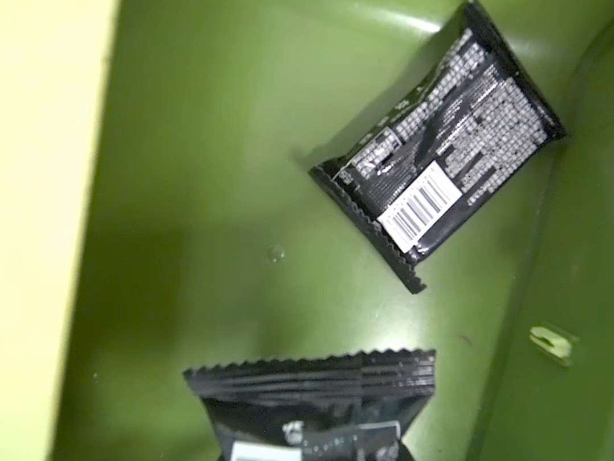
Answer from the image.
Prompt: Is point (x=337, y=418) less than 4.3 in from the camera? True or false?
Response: True

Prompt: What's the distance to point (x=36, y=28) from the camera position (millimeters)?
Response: 75 mm

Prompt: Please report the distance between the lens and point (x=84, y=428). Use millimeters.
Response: 147 mm

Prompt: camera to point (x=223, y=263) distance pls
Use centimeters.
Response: 14.5 cm

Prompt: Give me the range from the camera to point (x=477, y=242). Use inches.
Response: 5.5 in

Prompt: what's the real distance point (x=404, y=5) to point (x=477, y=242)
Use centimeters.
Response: 8.2 cm

